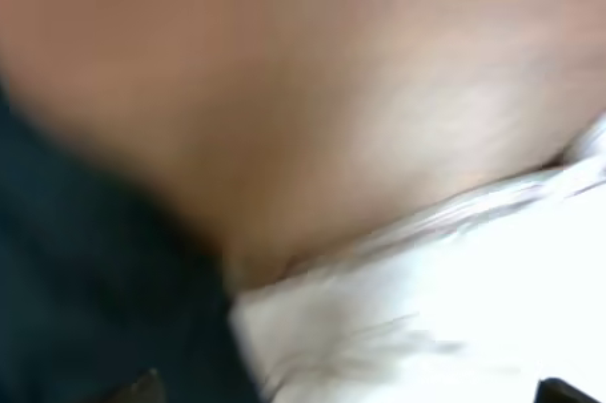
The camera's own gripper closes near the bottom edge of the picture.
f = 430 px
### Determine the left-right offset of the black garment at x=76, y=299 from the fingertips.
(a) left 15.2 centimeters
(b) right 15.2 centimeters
a

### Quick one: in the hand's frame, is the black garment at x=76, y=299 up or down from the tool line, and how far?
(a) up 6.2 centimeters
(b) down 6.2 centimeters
b

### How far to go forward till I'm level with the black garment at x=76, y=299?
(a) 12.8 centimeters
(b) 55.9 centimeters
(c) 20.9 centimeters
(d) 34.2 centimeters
a

